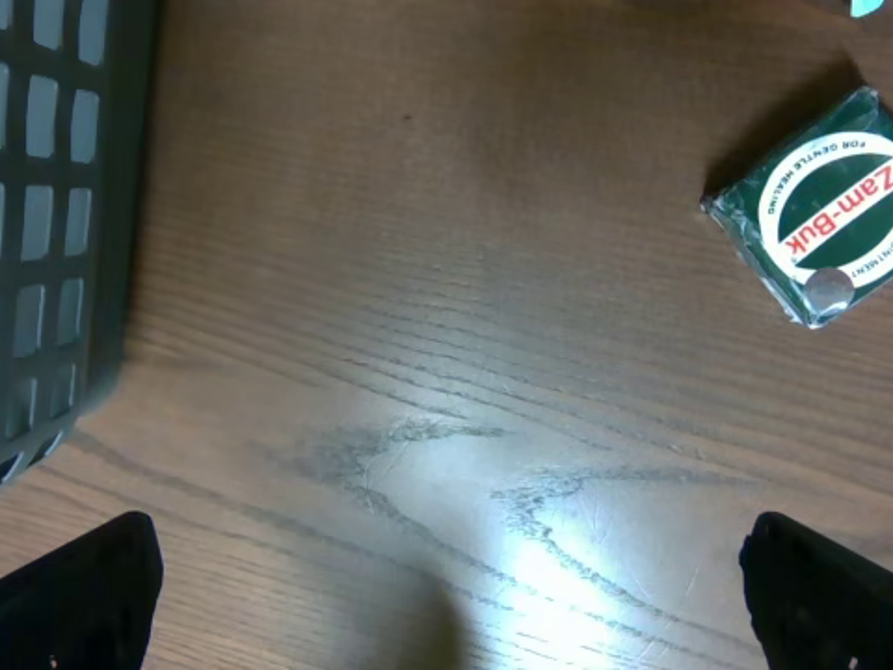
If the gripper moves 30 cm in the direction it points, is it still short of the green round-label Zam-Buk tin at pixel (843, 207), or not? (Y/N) N.
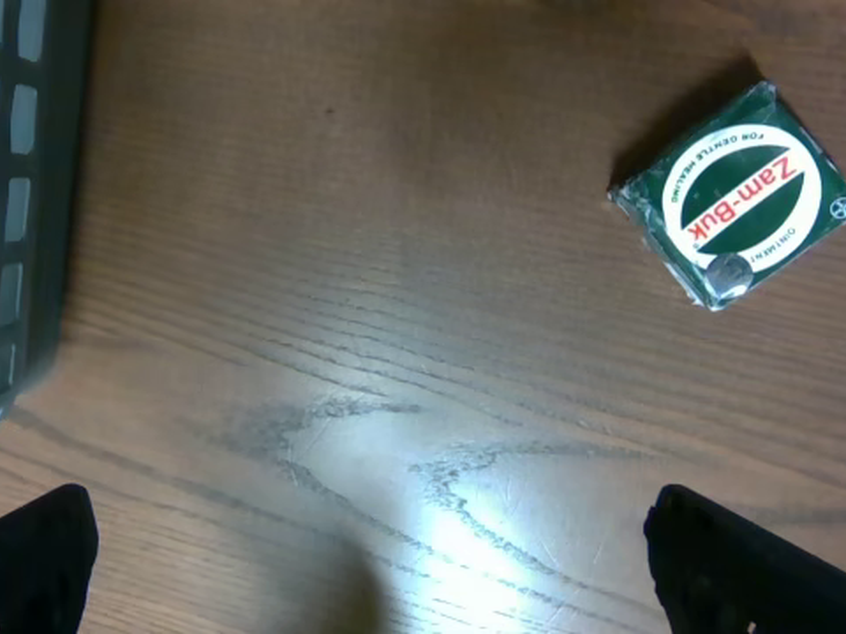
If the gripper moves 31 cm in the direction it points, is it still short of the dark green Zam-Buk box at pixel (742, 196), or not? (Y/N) N.
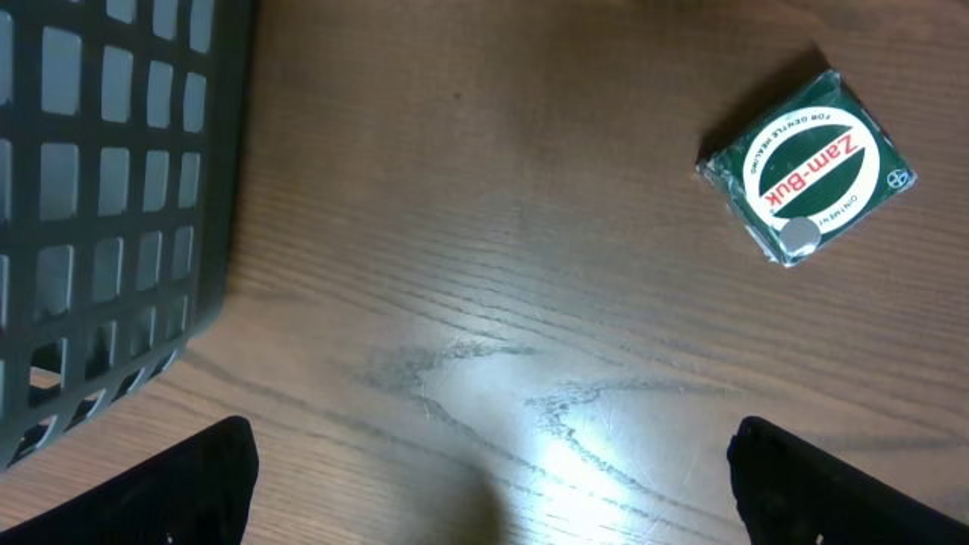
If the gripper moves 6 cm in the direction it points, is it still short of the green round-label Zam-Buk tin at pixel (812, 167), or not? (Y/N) Y.
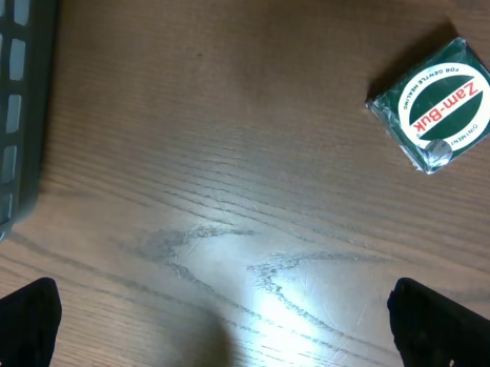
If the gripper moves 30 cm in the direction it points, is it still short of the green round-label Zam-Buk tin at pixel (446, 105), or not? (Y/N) N.
